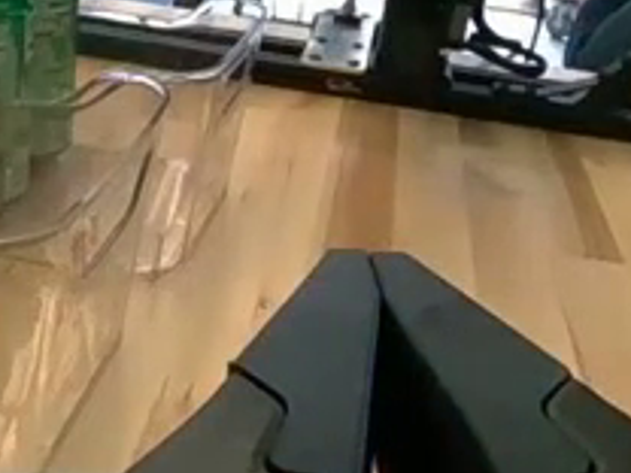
less depth (pixel 153,413 vs pixel 568,244): pixel 153,413
pixel 538,231 camera distance: 502 mm
estimated depth of pixel 171,471: 61 mm
pixel 626,435 distance from lens: 69 mm
distance camera to pixel 596,213: 528 mm
pixel 489,395 range from camera: 74 mm
